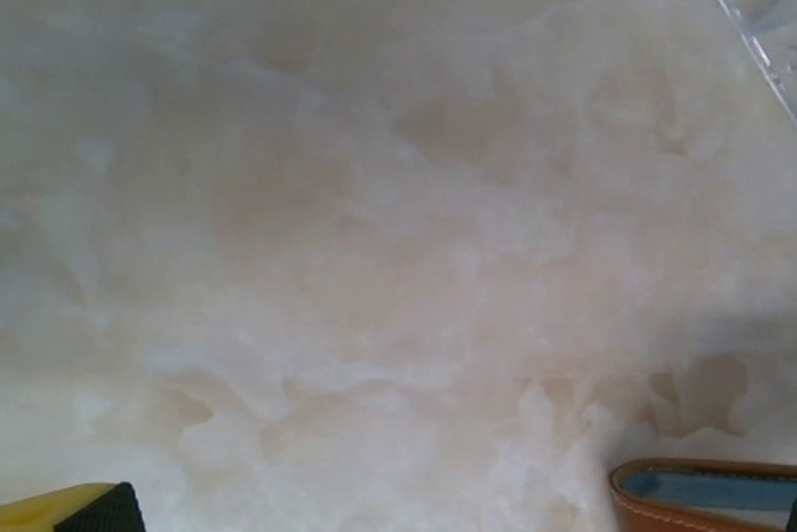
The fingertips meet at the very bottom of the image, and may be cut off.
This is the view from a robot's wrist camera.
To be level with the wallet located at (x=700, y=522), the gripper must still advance 5.0 cm.
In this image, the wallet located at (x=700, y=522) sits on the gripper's right.
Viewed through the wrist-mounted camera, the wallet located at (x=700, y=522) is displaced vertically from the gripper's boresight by 5.2 cm down.
